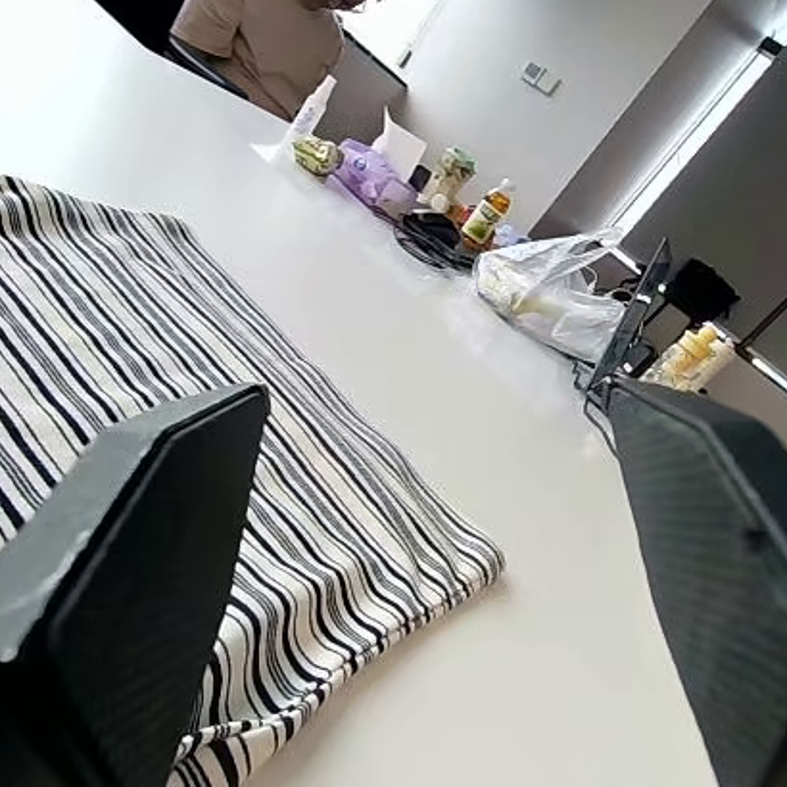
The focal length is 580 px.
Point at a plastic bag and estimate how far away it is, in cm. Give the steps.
Location: (534, 283)
Edges: (547, 240), (552, 345)
Size in pixels = sqrt((552 - 547)**2 + (345 - 240)**2) = 105 px
True size ~ 16.8 cm
Depth = focal length * true size / size in pixels = 580 * 16.8 / 105 = 92.8 cm
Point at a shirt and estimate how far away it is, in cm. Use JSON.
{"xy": [279, 47], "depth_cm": 157.6}
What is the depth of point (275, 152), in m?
0.814
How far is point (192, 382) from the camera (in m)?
0.281
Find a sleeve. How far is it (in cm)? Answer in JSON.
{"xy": [210, 14], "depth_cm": 146.6}
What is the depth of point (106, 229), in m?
0.347
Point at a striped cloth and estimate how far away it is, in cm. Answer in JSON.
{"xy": [14, 317], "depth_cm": 24.0}
